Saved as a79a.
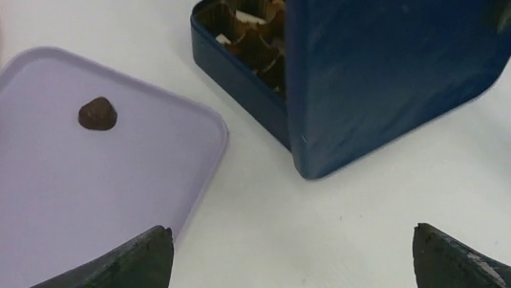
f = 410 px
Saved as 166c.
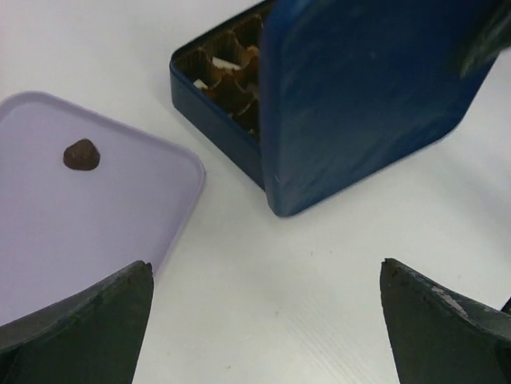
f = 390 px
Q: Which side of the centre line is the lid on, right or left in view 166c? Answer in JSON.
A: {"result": "right"}
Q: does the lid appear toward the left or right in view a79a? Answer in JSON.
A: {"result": "right"}
